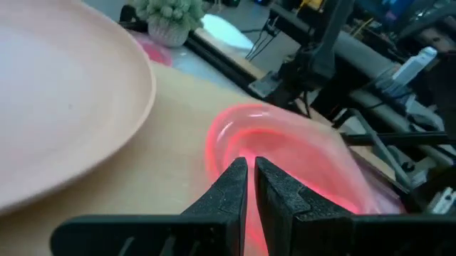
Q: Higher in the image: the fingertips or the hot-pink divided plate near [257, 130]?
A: The hot-pink divided plate near [257, 130] is higher in the image.
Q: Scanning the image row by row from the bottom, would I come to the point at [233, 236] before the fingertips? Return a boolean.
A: True.
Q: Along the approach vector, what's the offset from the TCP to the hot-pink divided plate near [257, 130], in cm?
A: It's 9.0 cm.
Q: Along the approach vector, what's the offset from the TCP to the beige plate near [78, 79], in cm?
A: It's 6.6 cm.
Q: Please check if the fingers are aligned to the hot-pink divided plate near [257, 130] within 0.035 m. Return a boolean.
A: True
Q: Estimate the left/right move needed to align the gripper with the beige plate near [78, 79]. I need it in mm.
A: Roughly 116 mm left for the beige plate near [78, 79].
